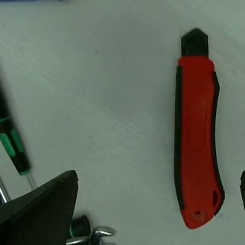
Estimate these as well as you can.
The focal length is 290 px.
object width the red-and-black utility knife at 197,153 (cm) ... 3.1
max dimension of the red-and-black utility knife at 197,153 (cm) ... 16.0
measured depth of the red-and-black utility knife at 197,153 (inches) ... 9.1
